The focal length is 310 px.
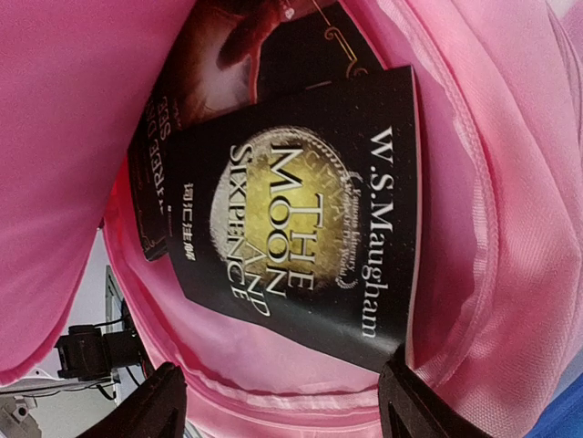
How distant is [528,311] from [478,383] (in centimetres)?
3.2

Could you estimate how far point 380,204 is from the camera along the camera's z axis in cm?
10.5

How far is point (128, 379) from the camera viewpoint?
0.59 meters

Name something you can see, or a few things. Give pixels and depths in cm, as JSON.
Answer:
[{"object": "black book", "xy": [301, 219], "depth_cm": 12.3}]

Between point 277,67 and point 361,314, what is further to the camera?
point 277,67

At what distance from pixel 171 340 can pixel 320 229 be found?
0.17 meters

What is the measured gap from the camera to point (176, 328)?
0.704ft

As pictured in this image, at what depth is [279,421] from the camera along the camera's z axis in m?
0.15

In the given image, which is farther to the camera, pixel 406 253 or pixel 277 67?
pixel 277 67

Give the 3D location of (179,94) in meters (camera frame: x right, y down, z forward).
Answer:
(-0.067, -0.080, 0.182)

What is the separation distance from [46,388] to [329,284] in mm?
808

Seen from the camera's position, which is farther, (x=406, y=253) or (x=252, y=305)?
(x=252, y=305)

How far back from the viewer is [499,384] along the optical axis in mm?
81

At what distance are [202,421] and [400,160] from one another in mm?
199

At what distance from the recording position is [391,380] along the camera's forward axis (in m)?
0.08

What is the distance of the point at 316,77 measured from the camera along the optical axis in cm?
12.4

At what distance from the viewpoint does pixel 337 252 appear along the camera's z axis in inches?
4.53

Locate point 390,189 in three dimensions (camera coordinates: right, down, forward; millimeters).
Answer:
(36, -10, 102)
